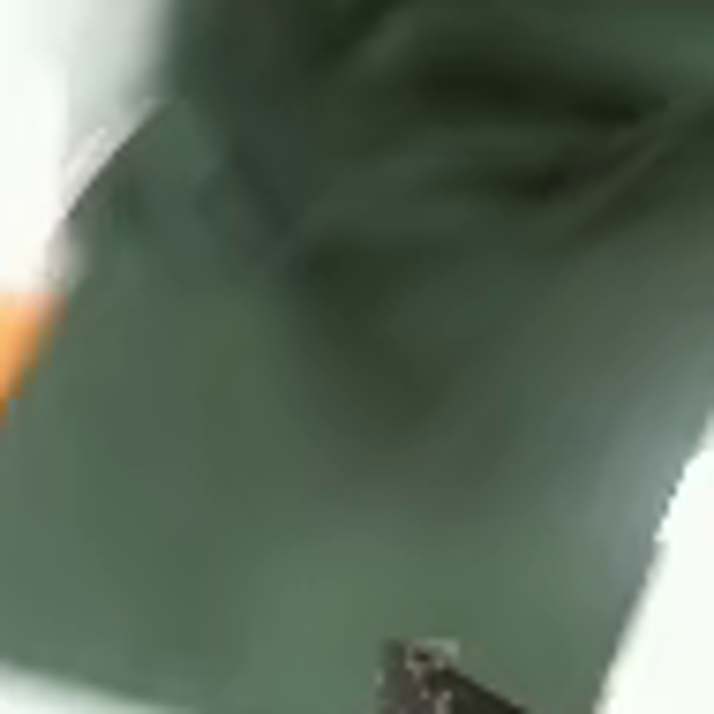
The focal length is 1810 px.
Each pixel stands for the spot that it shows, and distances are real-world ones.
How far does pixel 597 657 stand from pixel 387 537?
0.068m

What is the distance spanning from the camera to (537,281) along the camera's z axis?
0.391 m

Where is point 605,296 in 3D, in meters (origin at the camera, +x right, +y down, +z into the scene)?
(0.053, -0.013, 0.399)

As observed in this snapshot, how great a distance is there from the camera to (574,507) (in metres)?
0.415

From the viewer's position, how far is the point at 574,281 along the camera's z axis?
394 mm

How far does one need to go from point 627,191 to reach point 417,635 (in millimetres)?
107

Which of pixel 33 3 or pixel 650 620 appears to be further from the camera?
pixel 650 620

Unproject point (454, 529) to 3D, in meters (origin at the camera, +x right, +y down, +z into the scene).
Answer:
(0.021, 0.038, 0.404)

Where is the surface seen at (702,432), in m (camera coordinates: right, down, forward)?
(0.078, 0.017, 0.423)

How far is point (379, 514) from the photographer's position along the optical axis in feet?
1.292

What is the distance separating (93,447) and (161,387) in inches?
0.72

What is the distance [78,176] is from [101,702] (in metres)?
0.115

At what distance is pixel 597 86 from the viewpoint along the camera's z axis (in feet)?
1.244

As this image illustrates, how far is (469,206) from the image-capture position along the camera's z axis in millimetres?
377

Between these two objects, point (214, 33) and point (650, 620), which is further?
point (650, 620)

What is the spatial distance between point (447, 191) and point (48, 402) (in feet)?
0.301

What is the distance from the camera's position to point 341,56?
356mm

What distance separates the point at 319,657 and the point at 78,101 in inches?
5.41

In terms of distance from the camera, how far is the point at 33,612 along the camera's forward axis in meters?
0.366

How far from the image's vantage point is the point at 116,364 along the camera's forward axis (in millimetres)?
356
